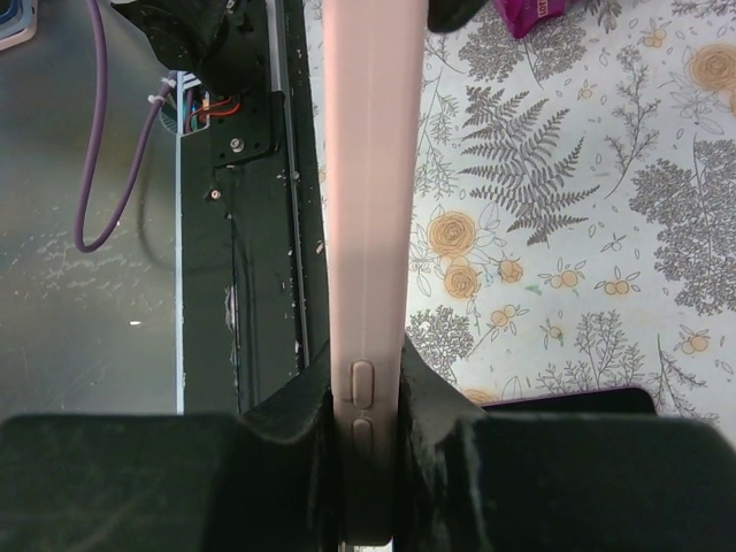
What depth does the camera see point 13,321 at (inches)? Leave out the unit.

20

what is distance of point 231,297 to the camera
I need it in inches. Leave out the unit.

17

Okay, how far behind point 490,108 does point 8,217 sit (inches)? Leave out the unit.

6

